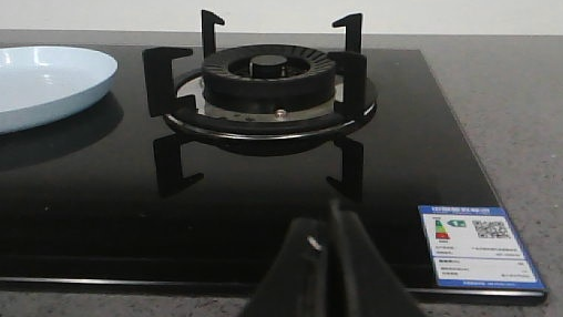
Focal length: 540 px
Operator: Check whether the blue energy label near (479,246) lies right of the TCP.
Robot: Yes.
Operator: how far forward must the claw go to be level with the blue energy label near (479,246)
Tell me briefly.
Robot: Close to 12.6 cm.
